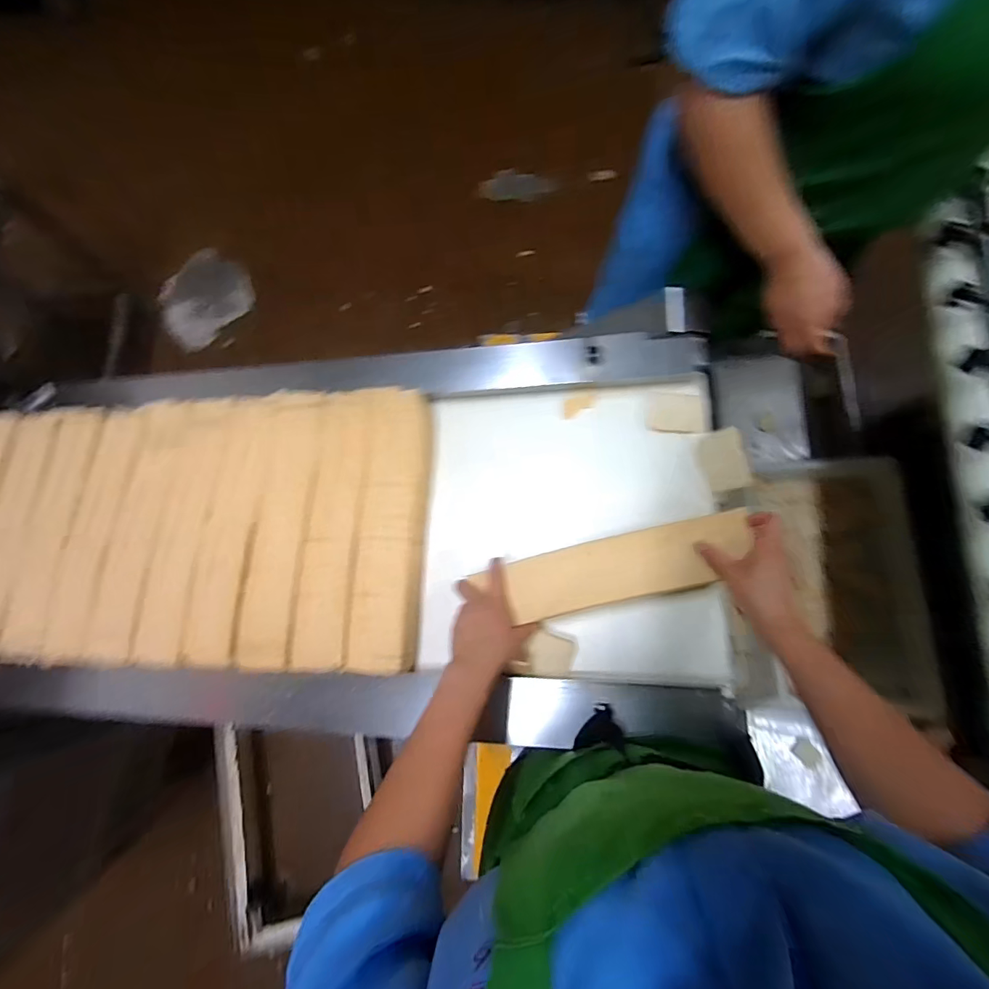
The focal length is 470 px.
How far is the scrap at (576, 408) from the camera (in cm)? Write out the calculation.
Edge pixels: (563, 411), (594, 400)
Actual size: about 4.9 cm
Apparent size = sqrt((594 - 563)^2 + (411 - 400)^2) = 33 px
Depth = focal length * actual size / apparent size = 470 * 4.9 / 33 = 69.8 cm
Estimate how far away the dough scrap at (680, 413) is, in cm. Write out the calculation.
Edge pixels: (646, 413), (706, 413)
Actual size: about 8.1 cm
Apparent size = 706 - 646 = 60 px
Depth = focal length * actual size / apparent size = 470 * 8.1 / 60 = 63.5 cm
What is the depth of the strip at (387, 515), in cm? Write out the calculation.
Edge pixels: (396, 388), (380, 675)
Actual size: about 39.2 cm
Apparent size = sqrt((396 - 380)^2 + (675 - 388)^2) = 287 px
Depth = focal length * actual size / apparent size = 470 * 39.2 / 287 = 64.2 cm
